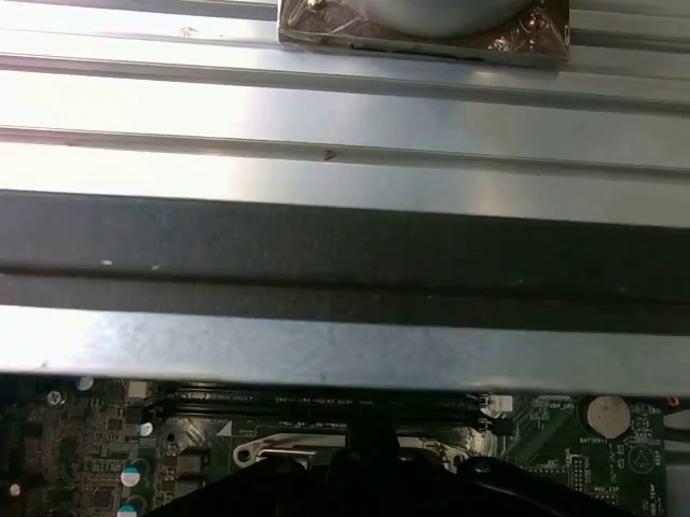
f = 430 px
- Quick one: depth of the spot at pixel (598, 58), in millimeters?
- 243 millimeters
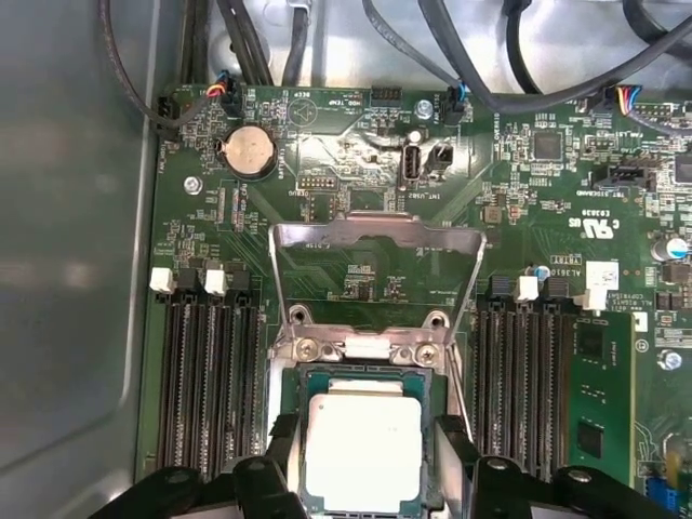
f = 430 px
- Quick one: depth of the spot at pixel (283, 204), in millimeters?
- 177 millimeters
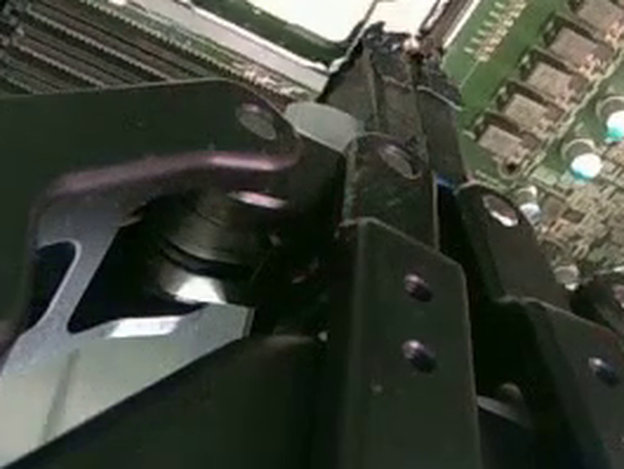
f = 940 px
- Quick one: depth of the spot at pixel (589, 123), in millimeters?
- 240 millimeters
